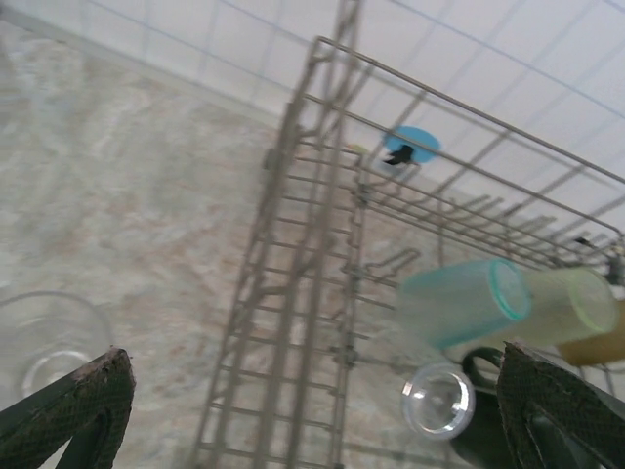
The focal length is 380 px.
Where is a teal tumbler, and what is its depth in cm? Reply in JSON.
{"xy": [459, 303], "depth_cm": 32.6}
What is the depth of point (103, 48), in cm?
46.8
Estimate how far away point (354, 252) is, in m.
0.45
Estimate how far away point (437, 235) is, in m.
0.53
